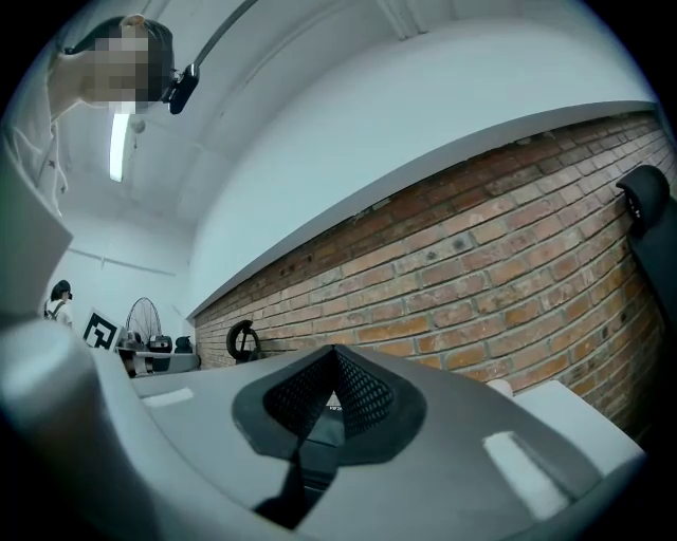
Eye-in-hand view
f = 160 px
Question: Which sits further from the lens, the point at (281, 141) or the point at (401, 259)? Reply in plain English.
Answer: The point at (281, 141), by depth.

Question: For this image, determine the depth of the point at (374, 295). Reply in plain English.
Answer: Roughly 49.8 cm.

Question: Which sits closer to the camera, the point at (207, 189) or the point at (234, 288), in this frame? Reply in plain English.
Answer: the point at (234, 288)

